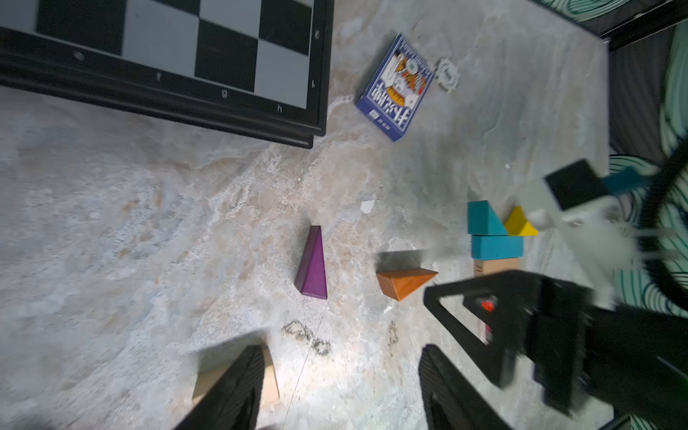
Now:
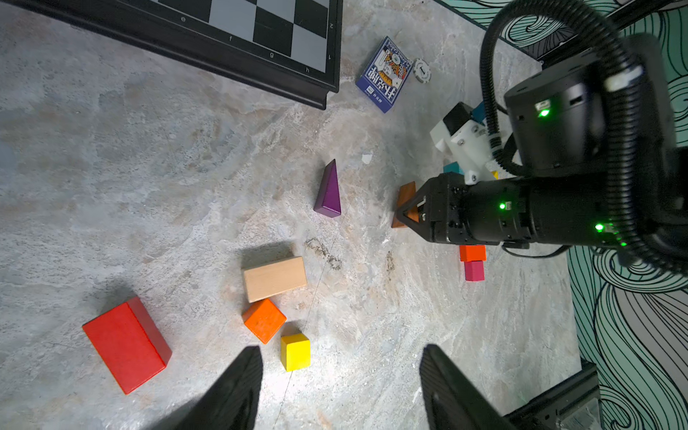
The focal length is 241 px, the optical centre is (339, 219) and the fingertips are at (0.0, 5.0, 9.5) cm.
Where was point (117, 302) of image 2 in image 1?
out of view
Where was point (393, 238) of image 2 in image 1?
[399, 304]
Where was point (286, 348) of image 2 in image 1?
out of view
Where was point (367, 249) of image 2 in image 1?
[363, 324]
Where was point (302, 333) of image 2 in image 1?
out of view
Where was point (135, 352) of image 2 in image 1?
out of view
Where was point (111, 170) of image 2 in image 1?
[7, 275]
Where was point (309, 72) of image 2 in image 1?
[281, 112]
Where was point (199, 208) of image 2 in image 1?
[137, 307]
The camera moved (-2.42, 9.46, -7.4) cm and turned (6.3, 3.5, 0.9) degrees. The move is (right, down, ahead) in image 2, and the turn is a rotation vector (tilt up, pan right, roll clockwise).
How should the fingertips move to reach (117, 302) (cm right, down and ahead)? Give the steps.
In image 1: out of view, so can't triangulate
Depth ≈ 20.5 cm
Right of the camera ≈ -18.9 cm
Down from the camera ≈ 6.7 cm
From the fingertips = (right, down, depth) - fingertips = (-18.9, 6.7, 20.5) - (0.0, 5.0, 9.5) = (-18.9, 1.7, 11.0) cm
Between the fingers? no
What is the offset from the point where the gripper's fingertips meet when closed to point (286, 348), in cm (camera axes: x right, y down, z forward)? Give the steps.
In image 1: out of view, so can't triangulate
Depth ≈ 24.0 cm
Right of the camera ≈ -5.3 cm
Down from the camera ≈ 12.0 cm
From the fingertips = (right, down, depth) - fingertips = (-5.3, 12.0, 24.0) - (0.0, 5.0, 9.5) = (-5.3, 7.0, 14.5) cm
Between the fingers? no
